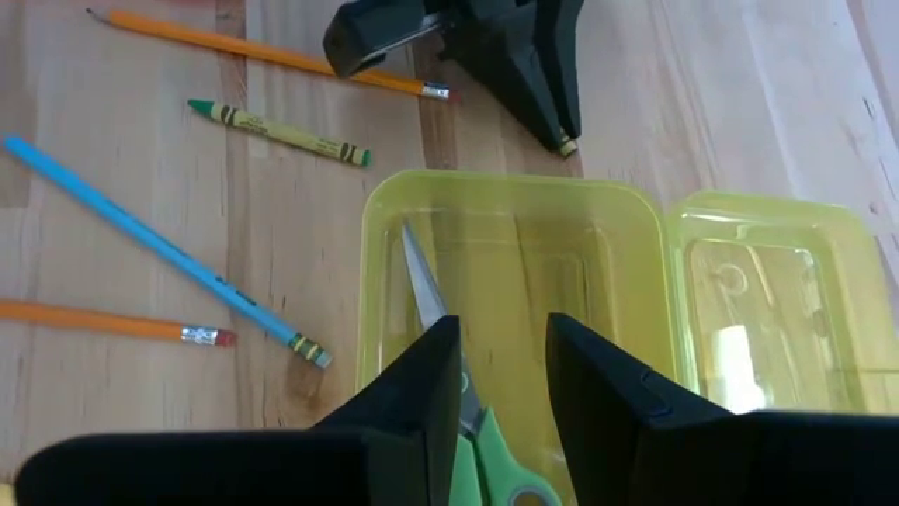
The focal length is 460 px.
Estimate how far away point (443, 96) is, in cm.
25.2
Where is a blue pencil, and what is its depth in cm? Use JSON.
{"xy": [155, 246], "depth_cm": 20.9}
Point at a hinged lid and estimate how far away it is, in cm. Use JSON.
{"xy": [766, 304], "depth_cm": 25.9}
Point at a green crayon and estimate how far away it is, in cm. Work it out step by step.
Location: (278, 132)
Edges: (187, 102), (370, 161)
Span in the image = √((370 − 187)² + (161 − 102)²) = 192 px
True span ≈ 9.5 cm
Distance from the camera = focal length × true span / span in the image = 460 × 9.5 / 192 = 22.8 cm
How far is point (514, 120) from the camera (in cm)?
25.9
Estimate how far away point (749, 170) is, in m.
0.279
